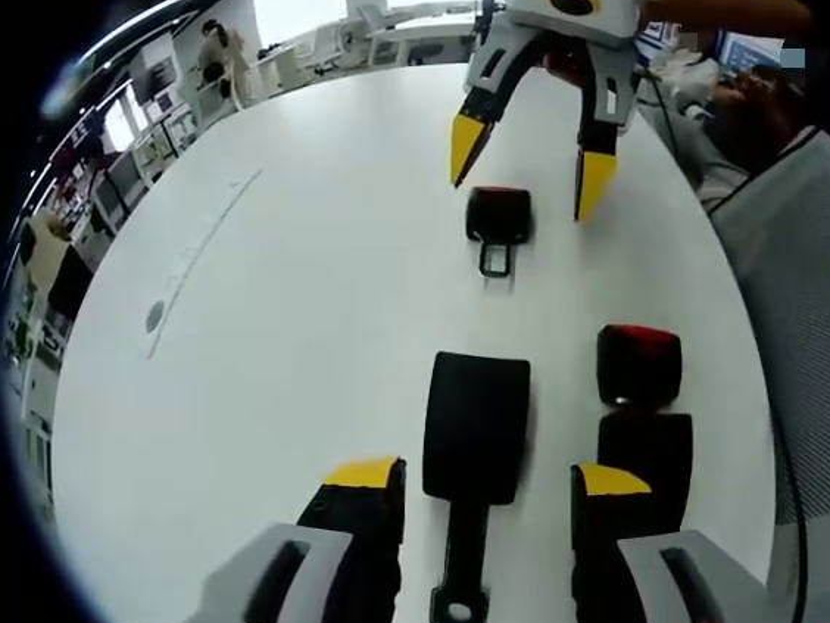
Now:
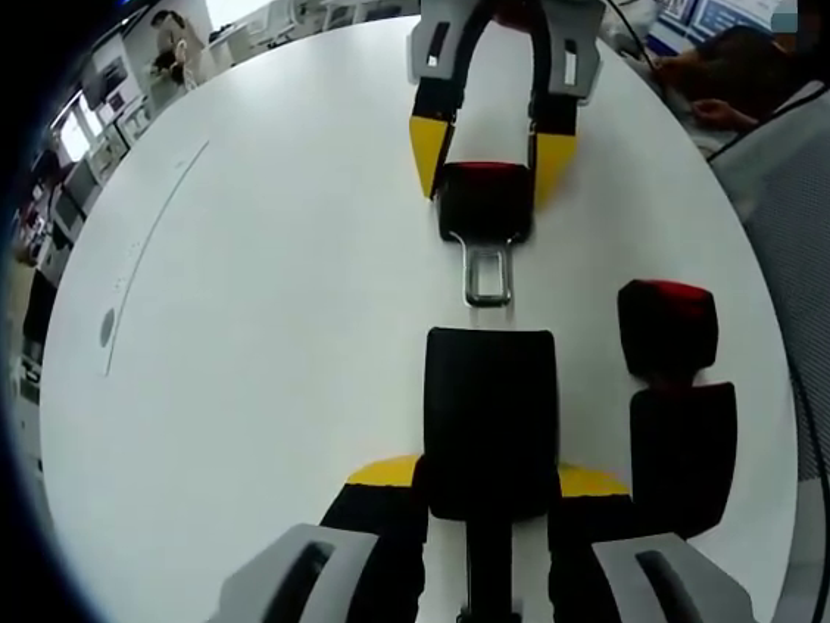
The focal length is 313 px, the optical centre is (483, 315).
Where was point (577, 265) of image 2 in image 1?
[569, 308]
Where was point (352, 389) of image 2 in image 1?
[376, 388]
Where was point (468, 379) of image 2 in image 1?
[465, 385]
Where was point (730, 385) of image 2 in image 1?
[688, 416]
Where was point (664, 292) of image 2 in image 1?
[635, 333]
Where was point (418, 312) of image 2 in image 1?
[435, 334]
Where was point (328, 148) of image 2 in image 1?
[372, 187]
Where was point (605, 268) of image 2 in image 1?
[593, 312]
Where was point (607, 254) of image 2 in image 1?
[596, 299]
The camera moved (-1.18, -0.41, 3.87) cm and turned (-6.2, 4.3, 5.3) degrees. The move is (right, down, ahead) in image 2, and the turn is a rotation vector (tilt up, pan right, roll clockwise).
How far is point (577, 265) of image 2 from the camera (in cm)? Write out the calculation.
In image 1: (569, 308)
Lens distortion: small
Corrected for the turn = (569, 308) rotated by (6.2, -4.3, -5.3) degrees = (542, 268)
Parallax in x = 542 − 577 = -35 px
Pixels from centre = 542 − 483 = 59 px
Depth = (focal length × move right − pixels from centre × move ahead) ÷ parallax = (313 × (-1.18) − 59 × 3.87) ÷ (-35) = (-369.34 − 228.33) ÷ (-35) = -597.67 ÷ (-35) = 17.1 cm
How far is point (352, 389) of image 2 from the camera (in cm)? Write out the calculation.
In image 1: (376, 388)
Lens distortion: too large to triangulate
Depth by eye ≈ 13.2 cm
